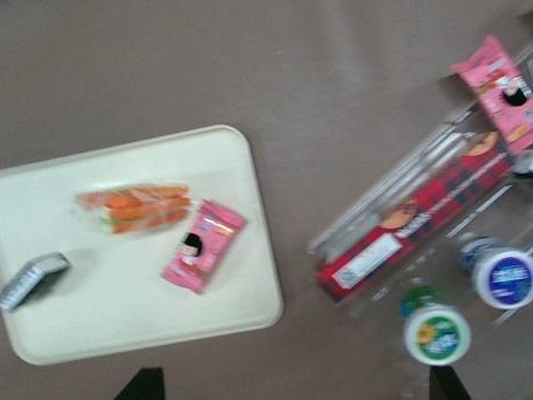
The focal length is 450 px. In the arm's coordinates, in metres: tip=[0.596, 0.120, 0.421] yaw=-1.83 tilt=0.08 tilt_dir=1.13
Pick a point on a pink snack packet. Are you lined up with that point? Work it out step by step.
Pink snack packet: at (490, 73)
Going straight down, the gripper lands at: (349, 219)
Gap right in the picture ~ 0.156 m
Gap up in the picture ~ 0.164 m
Picture right, in the arm's axes = (cos(yaw), sin(yaw)) = (cos(-1.83), sin(-1.83)) = (-0.256, -0.967)
Picture up, in the arm's axes = (-sin(yaw), cos(yaw)) = (0.967, -0.256)
Move = gap right * picture right + gap up * picture up = 0.156 * (-0.256, -0.967) + 0.164 * (0.967, -0.256) = (0.119, -0.193) m
Target = tip + move = (0.596, 0.120) + (0.119, -0.193) = (0.715, -0.073) m
Length of the move = sqrt(0.119**2 + (-0.193)**2) = 0.227 m
Lined up (within 0.02 m)? 0.227 >= 0.02, so no
